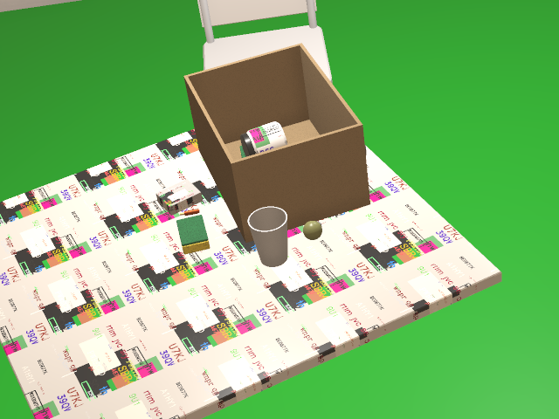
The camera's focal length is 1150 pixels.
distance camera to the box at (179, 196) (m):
2.7
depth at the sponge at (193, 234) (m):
2.6
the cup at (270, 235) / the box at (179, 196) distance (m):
0.4
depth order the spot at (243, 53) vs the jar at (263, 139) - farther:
spot at (243, 53)
